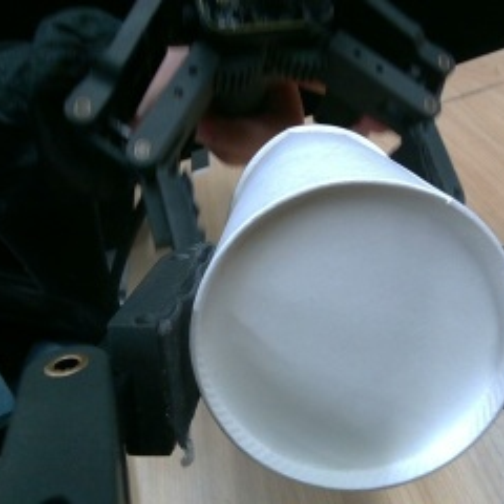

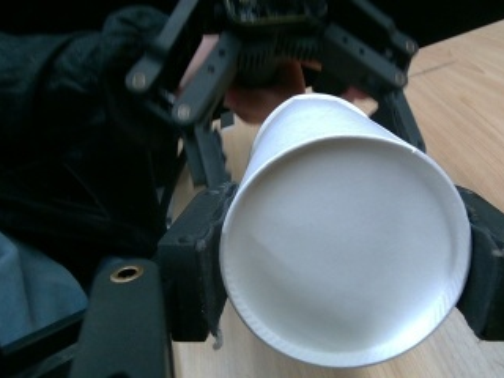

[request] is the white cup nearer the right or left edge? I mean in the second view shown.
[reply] right
